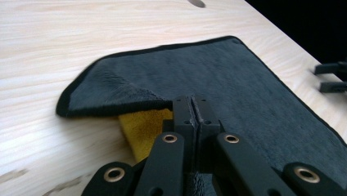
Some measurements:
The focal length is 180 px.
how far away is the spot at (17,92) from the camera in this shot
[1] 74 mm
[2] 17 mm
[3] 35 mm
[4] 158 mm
4
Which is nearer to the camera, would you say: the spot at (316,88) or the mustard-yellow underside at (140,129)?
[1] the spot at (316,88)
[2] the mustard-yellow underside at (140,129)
2
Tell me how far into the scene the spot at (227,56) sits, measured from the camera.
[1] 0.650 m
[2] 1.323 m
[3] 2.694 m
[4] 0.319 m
4
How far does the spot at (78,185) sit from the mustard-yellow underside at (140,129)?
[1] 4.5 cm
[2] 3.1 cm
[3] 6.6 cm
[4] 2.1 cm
3
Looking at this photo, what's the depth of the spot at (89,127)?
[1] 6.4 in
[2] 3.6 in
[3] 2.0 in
1
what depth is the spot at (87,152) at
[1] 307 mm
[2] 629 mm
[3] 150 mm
3
